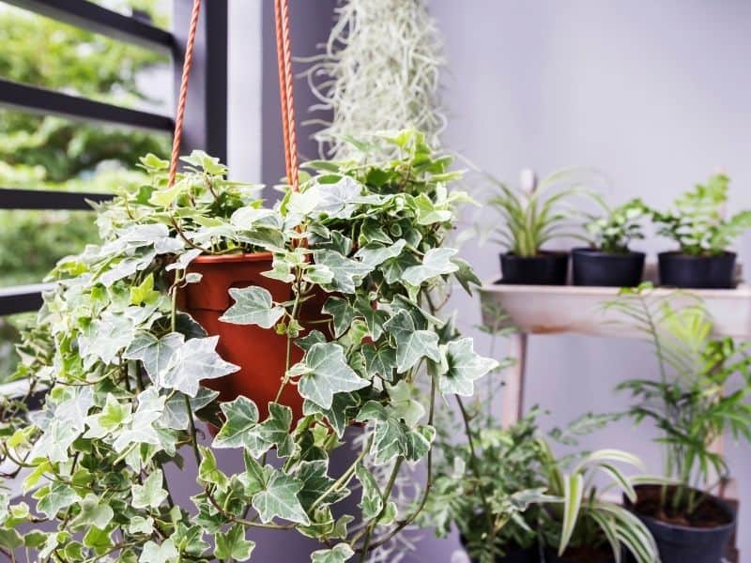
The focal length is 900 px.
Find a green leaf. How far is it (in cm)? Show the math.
Pixel: (571, 508)
Opposite edges: (561, 555), (576, 473)
Size in pixels = √((576 - 561)² + (555 - 473)²) = 83 px
True size ≈ 10.4 cm
Distance from the camera = focal length × true size / size in pixels = 900 × 10.4 / 83 = 112.8 cm
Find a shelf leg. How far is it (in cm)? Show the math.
Pixel: (514, 381)
Opposite edges: (508, 427), (520, 332)
Size in pixels = √((520 - 508)² + (427 - 332)²) = 96 px
True size ≈ 14.1 cm
Distance from the camera = focal length × true size / size in pixels = 900 × 14.1 / 96 = 132.2 cm
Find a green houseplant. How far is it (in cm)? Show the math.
Pixel: (536, 226)
Opposite edges: (525, 283), (553, 173)
Size in pixels = √((553 - 525)² + (283 - 173)²) = 114 px
True size ≈ 16.6 cm
Distance from the camera = focal length × true size / size in pixels = 900 × 16.6 / 114 = 131.1 cm
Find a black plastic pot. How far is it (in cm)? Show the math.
Pixel: (697, 270)
Opposite edges: (660, 269), (734, 272)
Size in pixels = √((734 - 660)² + (272 - 269)²) = 74 px
True size ≈ 10.0 cm
Distance from the camera = focal length × true size / size in pixels = 900 × 10.0 / 74 = 121.6 cm
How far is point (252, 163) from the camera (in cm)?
126.6
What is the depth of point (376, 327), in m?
0.722
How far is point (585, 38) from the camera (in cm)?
142.2
